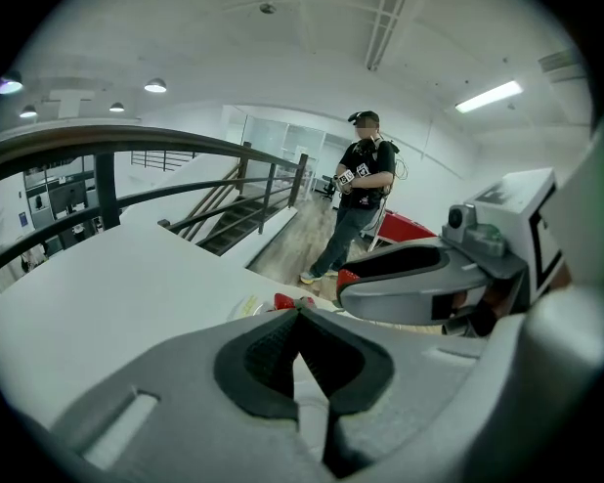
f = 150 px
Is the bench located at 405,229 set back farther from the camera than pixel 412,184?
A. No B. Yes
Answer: A
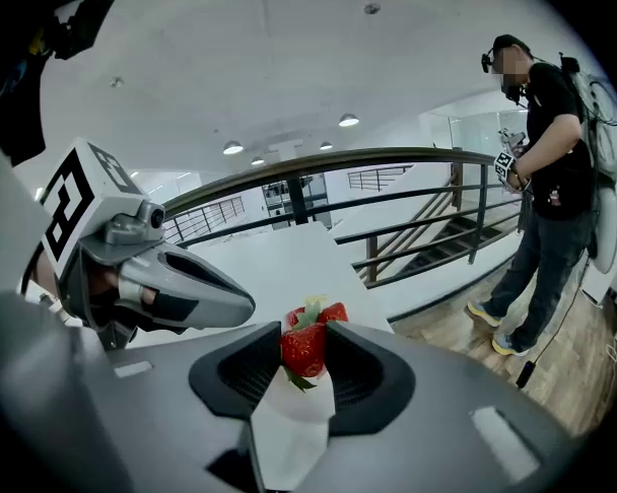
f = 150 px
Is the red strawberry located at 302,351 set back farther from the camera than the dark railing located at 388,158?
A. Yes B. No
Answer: B
